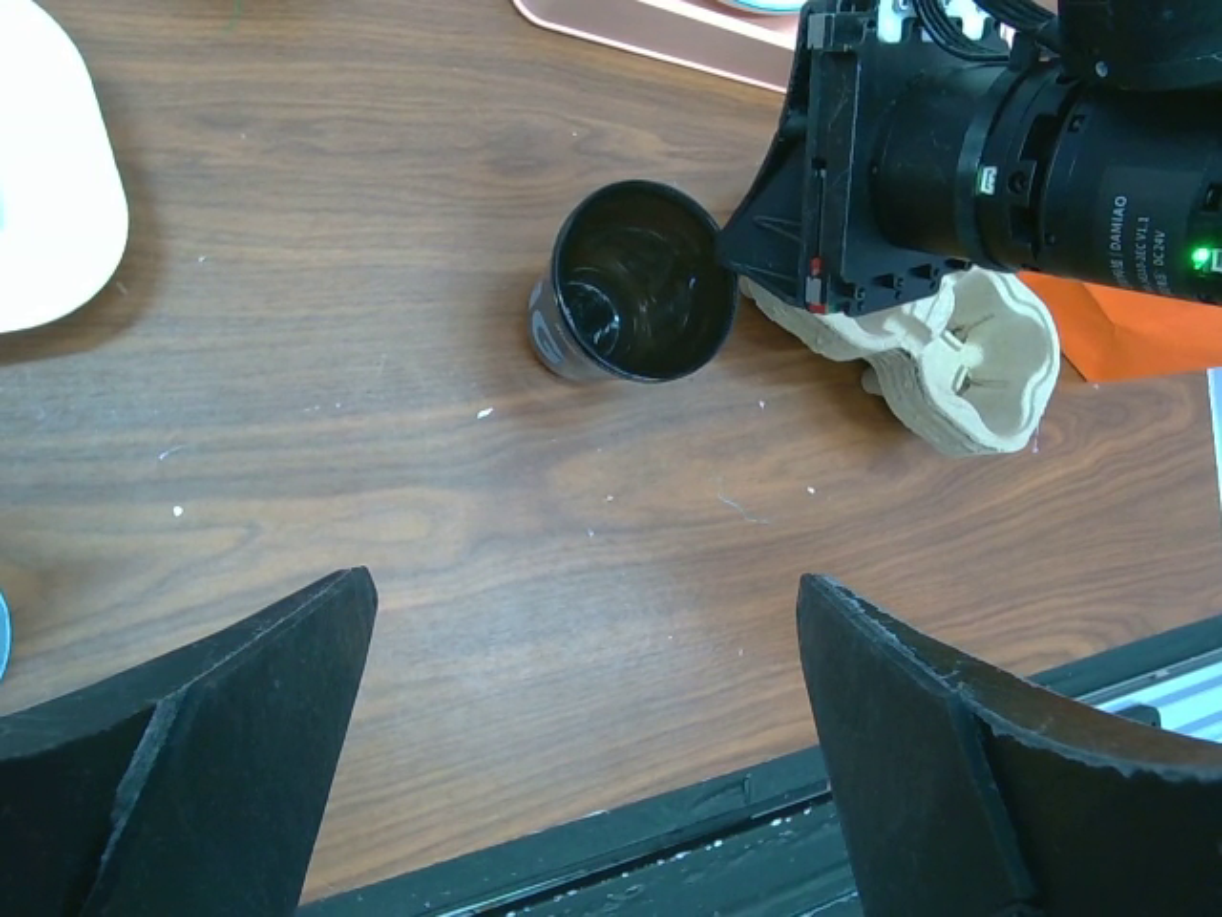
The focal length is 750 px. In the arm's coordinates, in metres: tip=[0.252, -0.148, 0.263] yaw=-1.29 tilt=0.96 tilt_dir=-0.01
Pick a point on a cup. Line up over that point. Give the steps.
Cup: pixel (634, 300)
Going straight down, the gripper lands at: (416, 542)
Error right in the picture ~ 0.105 m
Error up in the picture ~ 0.127 m
Picture right, in the arm's axes = (cos(yaw), sin(yaw)) = (cos(-1.29), sin(-1.29)) = (0.277, -0.961)
Picture up, in the arm's axes = (-sin(yaw), cos(yaw)) = (0.961, 0.277)
Move = error right * picture right + error up * picture up = 0.105 * (0.277, -0.961) + 0.127 * (0.961, 0.277) = (0.151, -0.066) m
Goal = tip + move = (0.252, -0.148) + (0.151, -0.066) = (0.403, -0.214) m
Distance to move = sqrt(0.151**2 + (-0.066)**2) = 0.165 m
Lined up before the move (within 0.02 m)? 0.165 >= 0.02, so no
